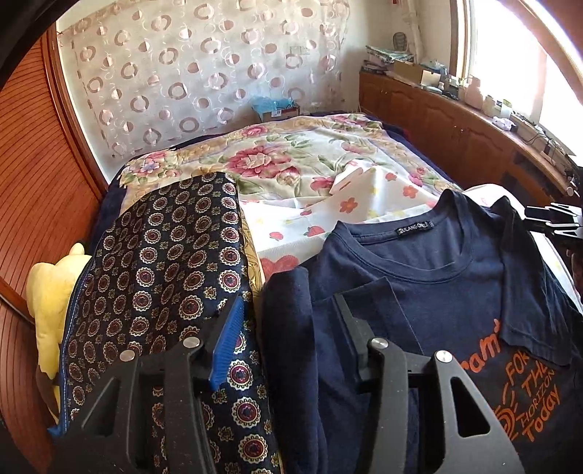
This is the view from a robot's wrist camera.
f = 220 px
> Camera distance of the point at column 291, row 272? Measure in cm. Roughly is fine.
That's 12 cm.
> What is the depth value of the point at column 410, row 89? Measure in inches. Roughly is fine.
Looks like 45 in.
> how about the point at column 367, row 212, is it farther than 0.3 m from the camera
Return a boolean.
true
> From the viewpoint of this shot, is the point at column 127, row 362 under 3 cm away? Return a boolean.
false
